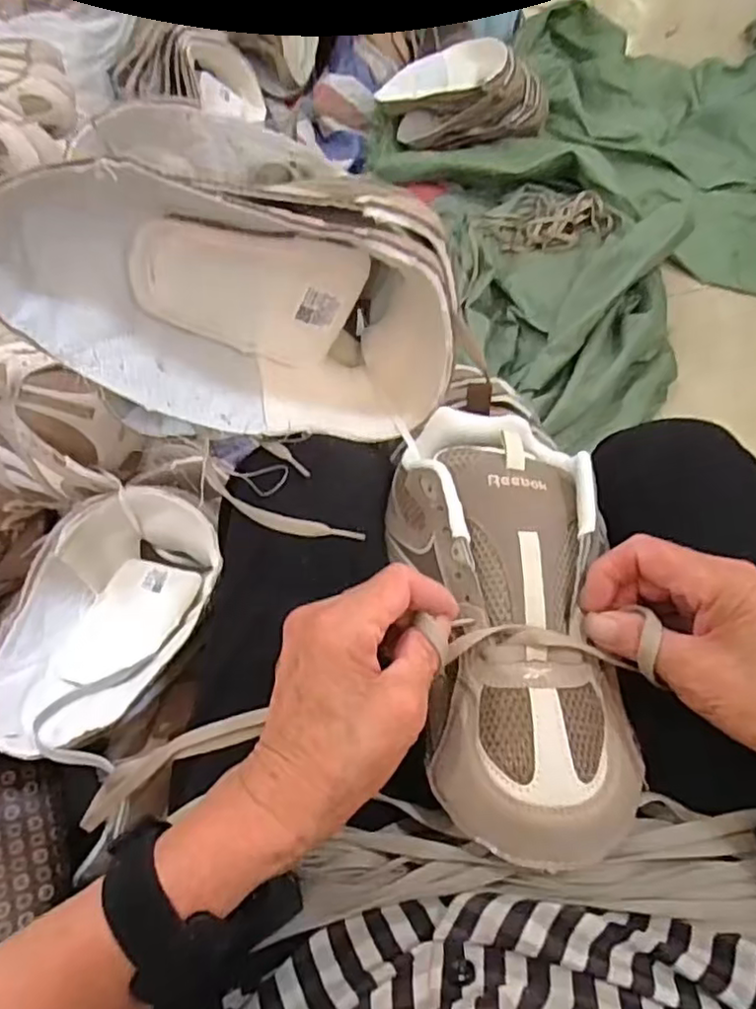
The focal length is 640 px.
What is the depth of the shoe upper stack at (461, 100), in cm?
117.6
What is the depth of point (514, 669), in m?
0.308
